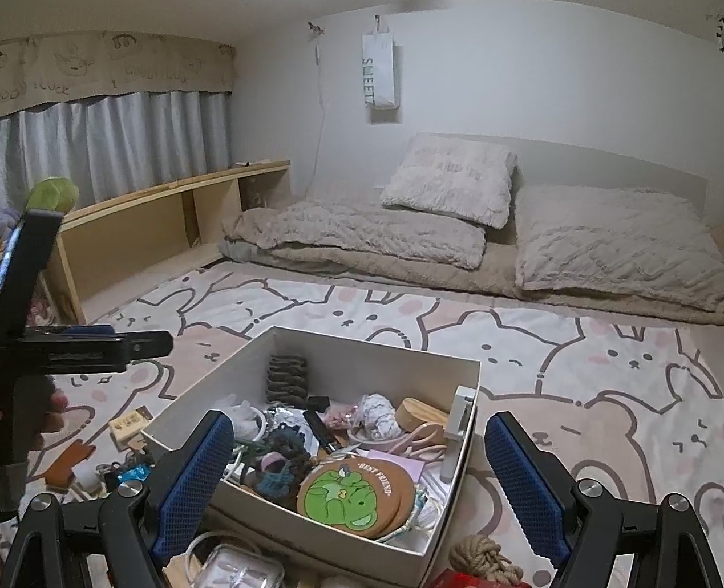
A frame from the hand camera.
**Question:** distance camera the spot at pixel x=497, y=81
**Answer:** Roughly 1.014m from the viewpoint.

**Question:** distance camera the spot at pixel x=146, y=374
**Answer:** Roughly 0.583m from the viewpoint.

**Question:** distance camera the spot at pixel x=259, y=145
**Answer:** Roughly 1.481m from the viewpoint.

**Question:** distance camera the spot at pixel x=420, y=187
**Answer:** Roughly 1.027m from the viewpoint.

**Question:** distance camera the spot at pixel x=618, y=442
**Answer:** Roughly 0.367m from the viewpoint.

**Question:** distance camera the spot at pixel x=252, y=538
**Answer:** Roughly 0.272m from the viewpoint.

